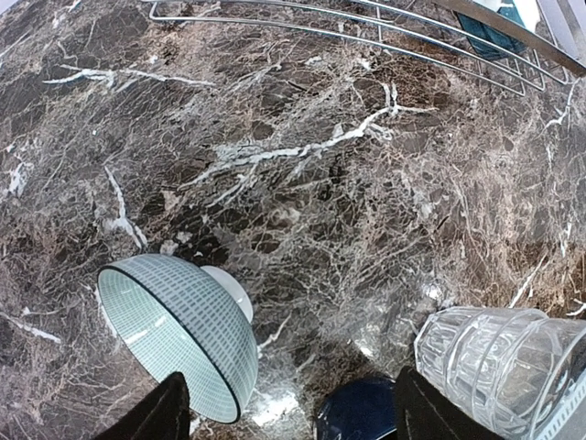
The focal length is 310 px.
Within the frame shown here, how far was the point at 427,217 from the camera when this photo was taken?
0.782ft

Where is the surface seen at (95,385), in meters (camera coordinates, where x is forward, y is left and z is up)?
(0.193, 0.149, -0.129)

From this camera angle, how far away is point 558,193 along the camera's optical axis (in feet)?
0.867

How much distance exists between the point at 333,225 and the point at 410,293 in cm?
8.3

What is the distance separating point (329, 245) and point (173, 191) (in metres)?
0.120

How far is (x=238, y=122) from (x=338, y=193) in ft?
0.304

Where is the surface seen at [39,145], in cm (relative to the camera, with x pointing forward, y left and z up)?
(20.7, 21.0, 6.5)

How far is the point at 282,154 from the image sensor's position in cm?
23.0

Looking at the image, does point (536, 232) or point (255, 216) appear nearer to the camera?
point (255, 216)

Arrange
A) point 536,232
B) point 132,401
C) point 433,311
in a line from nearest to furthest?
point 132,401
point 433,311
point 536,232

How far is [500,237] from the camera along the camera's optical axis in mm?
246

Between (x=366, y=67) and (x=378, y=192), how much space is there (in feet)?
0.373

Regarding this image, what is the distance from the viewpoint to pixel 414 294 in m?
0.230

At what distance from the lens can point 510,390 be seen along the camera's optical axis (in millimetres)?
116

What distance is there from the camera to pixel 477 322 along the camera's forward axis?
0.171 m

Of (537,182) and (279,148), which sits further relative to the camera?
(537,182)

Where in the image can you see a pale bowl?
(179, 335)

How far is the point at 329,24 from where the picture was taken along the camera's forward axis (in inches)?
9.81
